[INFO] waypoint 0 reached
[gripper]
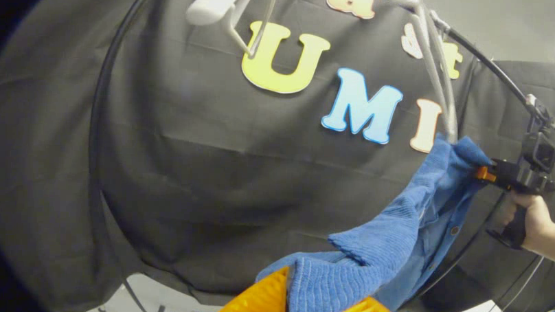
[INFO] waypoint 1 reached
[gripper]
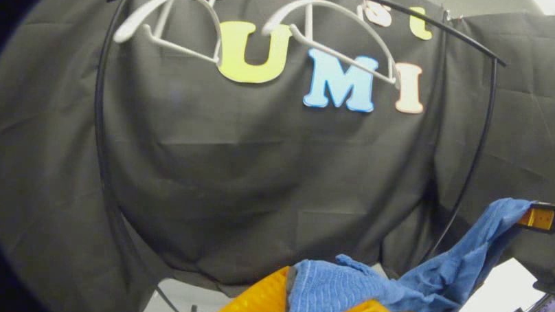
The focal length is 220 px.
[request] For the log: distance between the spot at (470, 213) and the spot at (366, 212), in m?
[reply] Approx. 0.566 m
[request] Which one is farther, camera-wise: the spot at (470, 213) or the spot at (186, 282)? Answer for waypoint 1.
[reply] The spot at (186, 282)
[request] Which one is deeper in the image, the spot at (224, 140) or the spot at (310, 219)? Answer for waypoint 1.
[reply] The spot at (310, 219)
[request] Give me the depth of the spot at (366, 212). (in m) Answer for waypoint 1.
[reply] Approx. 1.010 m
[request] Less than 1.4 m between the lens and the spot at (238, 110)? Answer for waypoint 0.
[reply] Yes
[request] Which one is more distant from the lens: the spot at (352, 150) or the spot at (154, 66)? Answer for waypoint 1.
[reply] The spot at (352, 150)
